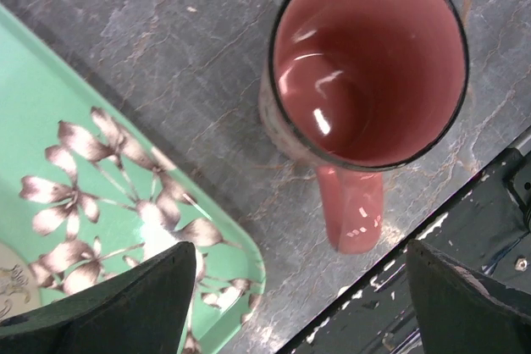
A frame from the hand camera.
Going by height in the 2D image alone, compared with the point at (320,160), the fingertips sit lower.
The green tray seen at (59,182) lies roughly 18.6 cm from the fingertips.
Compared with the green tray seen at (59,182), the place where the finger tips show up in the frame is lower.
